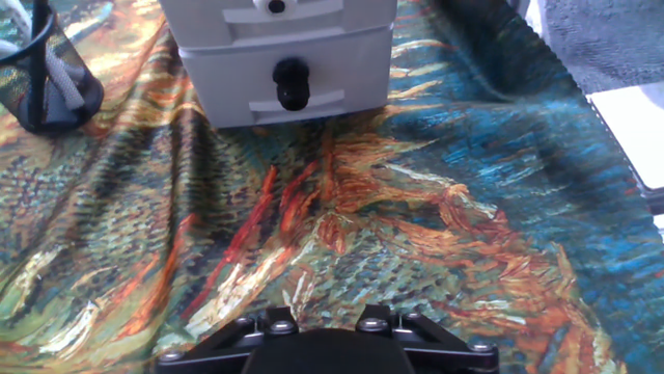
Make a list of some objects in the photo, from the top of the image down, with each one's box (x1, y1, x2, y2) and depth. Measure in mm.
- colorful painted tablecloth: [0, 0, 664, 374], 379 mm
- white rectangular object: [160, 0, 396, 128], 353 mm
- white cable: [0, 0, 85, 110], 420 mm
- black mesh pen holder: [0, 7, 104, 135], 420 mm
- white drawer box: [179, 25, 392, 128], 389 mm
- white rectangular object: [590, 82, 664, 190], 398 mm

